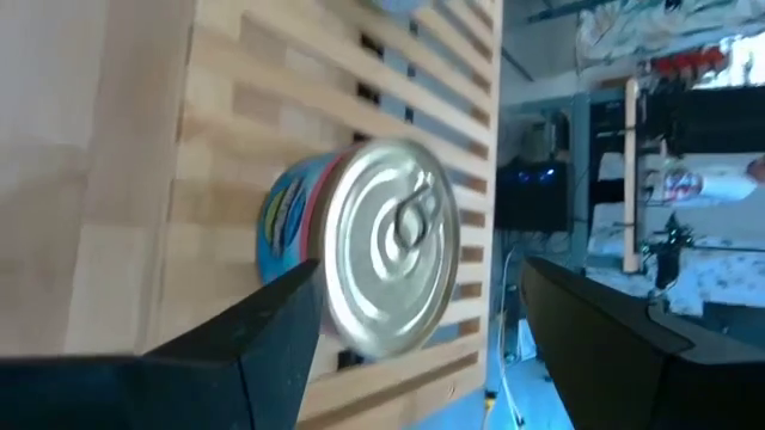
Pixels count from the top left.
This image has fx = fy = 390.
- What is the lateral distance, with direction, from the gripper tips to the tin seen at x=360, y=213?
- About 0.018 meters left, I think.
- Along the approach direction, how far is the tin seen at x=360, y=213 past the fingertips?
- Roughly 0.034 meters.
